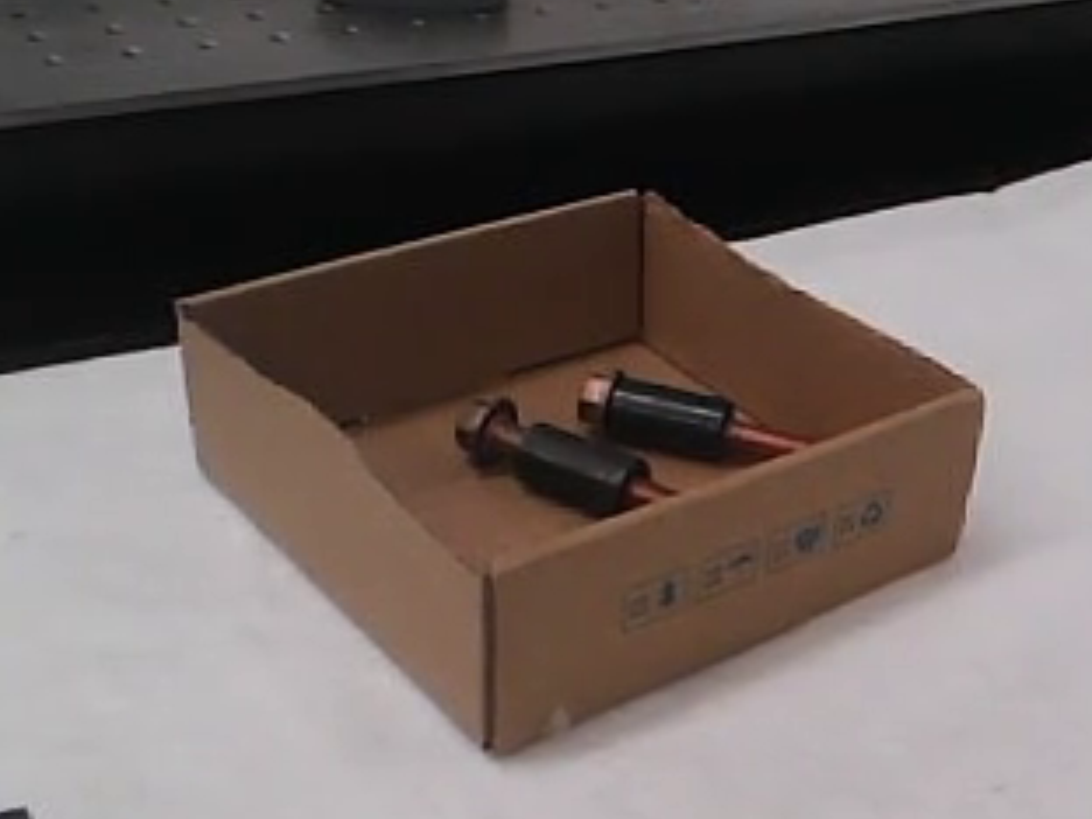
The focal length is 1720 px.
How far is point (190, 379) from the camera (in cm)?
44.7
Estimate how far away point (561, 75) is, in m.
0.599
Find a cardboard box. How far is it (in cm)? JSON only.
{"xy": [715, 558], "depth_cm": 39.8}
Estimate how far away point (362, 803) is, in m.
0.363
